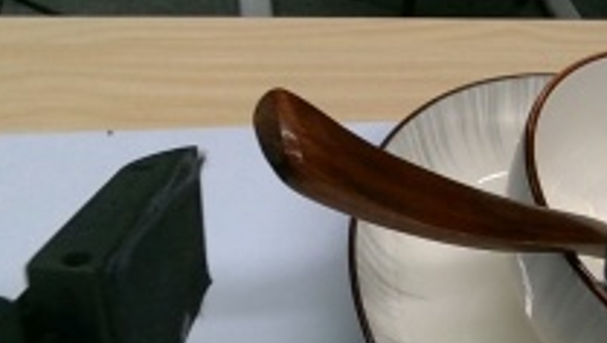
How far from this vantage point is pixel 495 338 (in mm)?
185

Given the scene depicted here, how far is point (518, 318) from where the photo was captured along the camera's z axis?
19.0 cm

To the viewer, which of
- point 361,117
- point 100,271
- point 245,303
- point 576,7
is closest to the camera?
point 100,271

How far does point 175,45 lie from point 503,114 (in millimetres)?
167

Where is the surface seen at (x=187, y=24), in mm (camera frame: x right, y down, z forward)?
(-58, -74, 329)

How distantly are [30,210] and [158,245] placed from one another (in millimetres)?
150

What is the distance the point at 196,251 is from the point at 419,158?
0.127 m

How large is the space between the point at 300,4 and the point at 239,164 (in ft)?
4.118

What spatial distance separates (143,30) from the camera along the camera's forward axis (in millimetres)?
323

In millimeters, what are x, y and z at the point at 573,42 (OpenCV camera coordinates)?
(144, -69, 325)

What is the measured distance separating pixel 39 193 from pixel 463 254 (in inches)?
5.65

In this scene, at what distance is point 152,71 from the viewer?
30.3cm

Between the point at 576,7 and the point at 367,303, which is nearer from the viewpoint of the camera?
the point at 367,303

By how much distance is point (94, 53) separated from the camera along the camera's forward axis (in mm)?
308

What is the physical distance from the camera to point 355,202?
0.089m

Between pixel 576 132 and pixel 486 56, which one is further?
pixel 486 56

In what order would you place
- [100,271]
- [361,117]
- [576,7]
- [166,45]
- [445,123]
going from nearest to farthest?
[100,271] → [445,123] → [361,117] → [166,45] → [576,7]

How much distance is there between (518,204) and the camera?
0.117 metres

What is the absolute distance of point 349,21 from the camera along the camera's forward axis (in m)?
0.342

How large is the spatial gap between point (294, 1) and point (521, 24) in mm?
1151

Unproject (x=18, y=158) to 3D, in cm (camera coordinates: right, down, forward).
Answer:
(-9.9, -0.4, 23.1)

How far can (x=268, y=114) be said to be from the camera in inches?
3.38

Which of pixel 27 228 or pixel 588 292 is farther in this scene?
pixel 27 228
